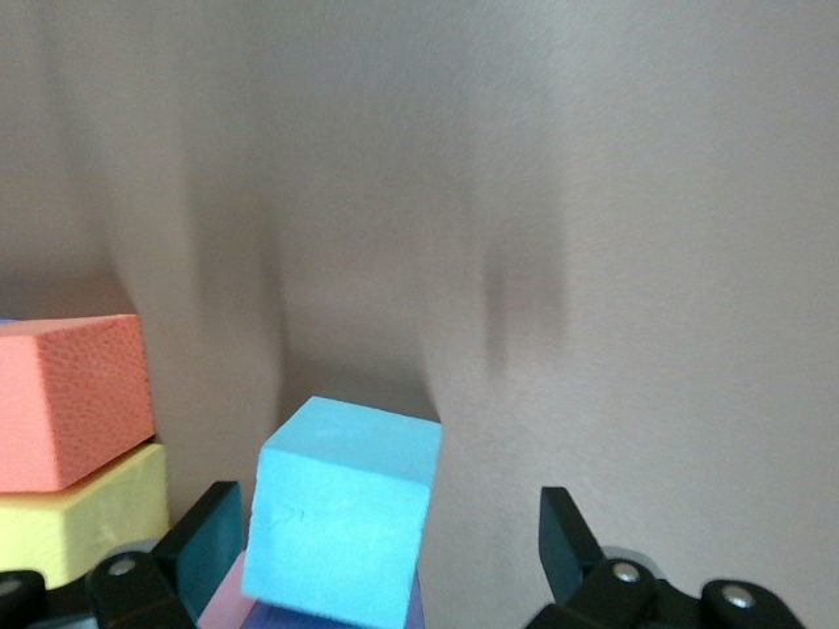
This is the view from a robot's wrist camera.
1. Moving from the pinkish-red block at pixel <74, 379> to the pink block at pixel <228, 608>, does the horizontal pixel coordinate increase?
yes
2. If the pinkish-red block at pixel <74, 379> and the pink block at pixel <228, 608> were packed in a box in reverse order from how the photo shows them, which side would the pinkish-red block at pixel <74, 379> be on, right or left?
right
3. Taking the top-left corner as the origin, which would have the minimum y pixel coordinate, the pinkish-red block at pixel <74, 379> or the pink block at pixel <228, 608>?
the pinkish-red block
